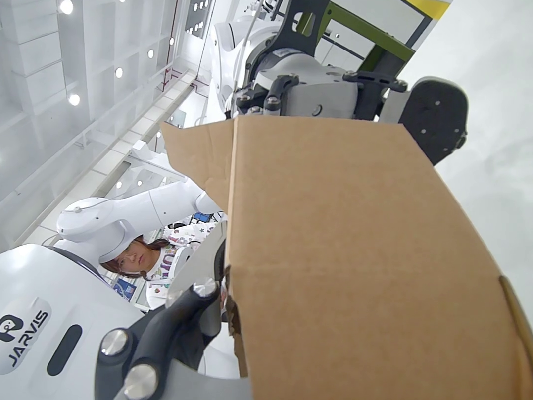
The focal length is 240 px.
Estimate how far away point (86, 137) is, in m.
5.197
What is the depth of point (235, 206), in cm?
7.3
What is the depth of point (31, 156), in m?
4.202
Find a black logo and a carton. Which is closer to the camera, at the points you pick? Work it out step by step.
Black logo: at (9, 324), depth ~ 28.5 cm
Carton: at (376, 324), depth ~ 5.4 cm
Compare the depths: 5.4 < 28.5
Answer: carton
